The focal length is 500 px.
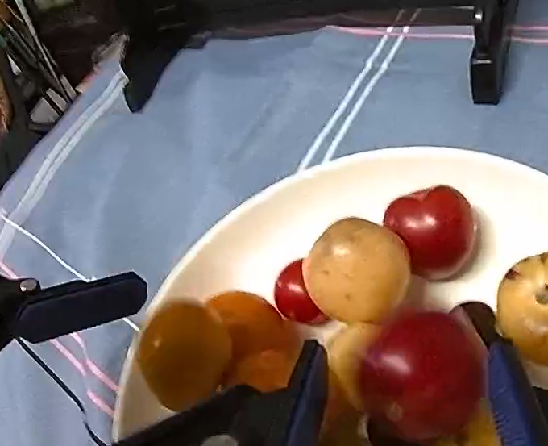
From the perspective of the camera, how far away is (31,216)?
44.1 centimetres

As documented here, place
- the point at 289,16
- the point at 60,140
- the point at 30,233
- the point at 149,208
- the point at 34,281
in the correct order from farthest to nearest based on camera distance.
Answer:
the point at 60,140
the point at 30,233
the point at 289,16
the point at 149,208
the point at 34,281

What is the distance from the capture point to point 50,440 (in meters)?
0.287

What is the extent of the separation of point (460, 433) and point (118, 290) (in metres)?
0.136

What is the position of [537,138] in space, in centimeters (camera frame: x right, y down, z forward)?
(14.4, -4.8, 24.4)

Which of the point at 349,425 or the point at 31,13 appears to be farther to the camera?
the point at 31,13

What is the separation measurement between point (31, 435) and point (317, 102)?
31.2 cm

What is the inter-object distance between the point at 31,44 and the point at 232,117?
184.8cm

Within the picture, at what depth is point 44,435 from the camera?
0.292 meters

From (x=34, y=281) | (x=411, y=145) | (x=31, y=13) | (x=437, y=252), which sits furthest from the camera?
(x=31, y=13)

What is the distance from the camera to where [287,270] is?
23.3cm

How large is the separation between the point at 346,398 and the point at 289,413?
95 millimetres

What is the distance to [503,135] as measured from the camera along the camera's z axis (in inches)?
10.18

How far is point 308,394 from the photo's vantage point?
0.098 meters

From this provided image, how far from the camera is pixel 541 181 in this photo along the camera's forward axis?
0.191 m

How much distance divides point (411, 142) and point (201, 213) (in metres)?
0.143

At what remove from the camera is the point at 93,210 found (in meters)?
0.401

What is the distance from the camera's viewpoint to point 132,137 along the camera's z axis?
43.8 centimetres

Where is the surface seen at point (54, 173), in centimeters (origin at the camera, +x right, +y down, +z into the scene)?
(-22.5, -4.8, 46.5)

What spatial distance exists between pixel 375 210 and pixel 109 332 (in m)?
0.185

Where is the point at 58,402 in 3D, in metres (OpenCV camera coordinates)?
(-0.155, 0.118, 0.302)
